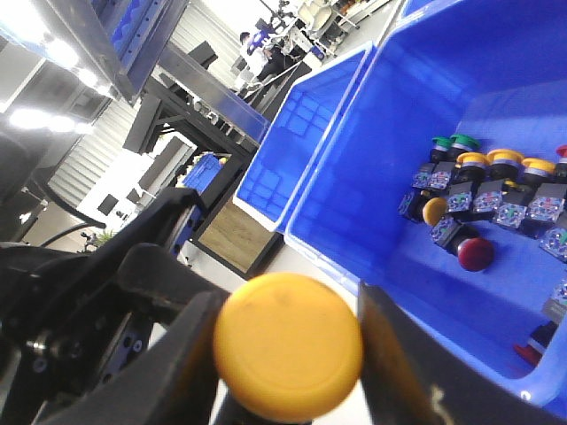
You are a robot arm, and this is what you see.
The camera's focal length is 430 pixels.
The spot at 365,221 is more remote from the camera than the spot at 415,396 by 54.5 cm.
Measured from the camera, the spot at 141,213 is 18.3 cm away.
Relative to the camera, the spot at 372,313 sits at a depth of 10.0 cm.
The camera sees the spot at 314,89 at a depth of 100.5 cm.
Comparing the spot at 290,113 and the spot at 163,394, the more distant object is the spot at 290,113.
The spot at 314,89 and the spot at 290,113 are 9.8 cm apart.
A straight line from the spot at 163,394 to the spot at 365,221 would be 56.3 cm long.
